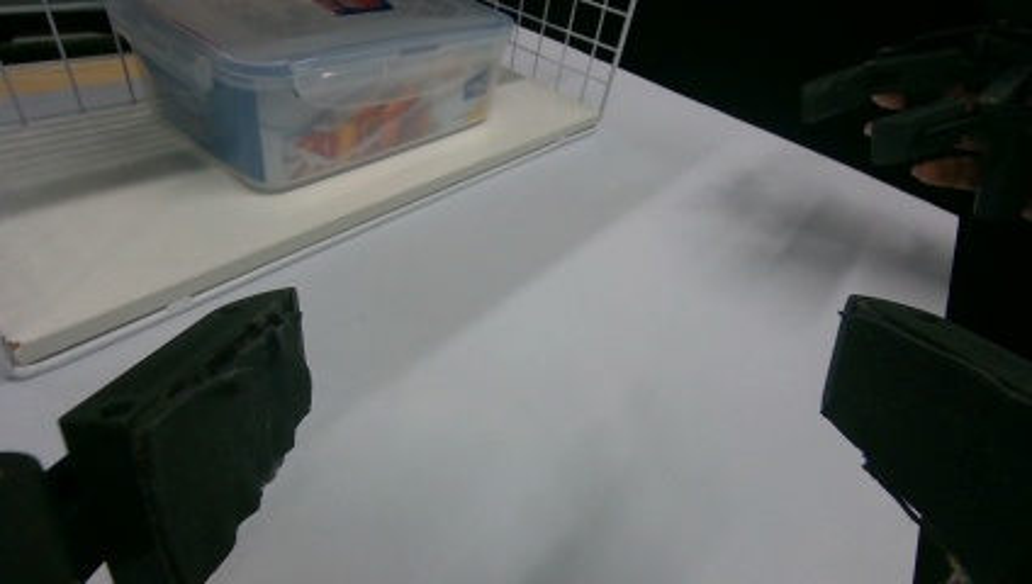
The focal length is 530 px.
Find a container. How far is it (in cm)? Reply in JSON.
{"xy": [315, 83], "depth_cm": 24.0}
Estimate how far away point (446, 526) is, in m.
0.17
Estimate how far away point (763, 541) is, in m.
0.19
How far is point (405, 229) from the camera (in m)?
0.29
